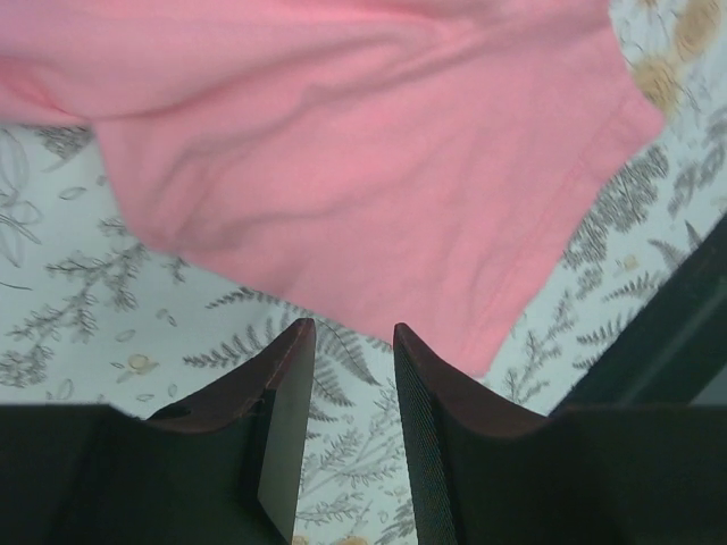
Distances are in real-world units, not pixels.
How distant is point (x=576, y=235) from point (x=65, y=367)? 25.9 centimetres
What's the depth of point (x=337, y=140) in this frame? Depth: 18.4 centimetres.
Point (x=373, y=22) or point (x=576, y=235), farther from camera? Probably point (x=576, y=235).
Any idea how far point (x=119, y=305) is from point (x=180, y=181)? 5.9 centimetres
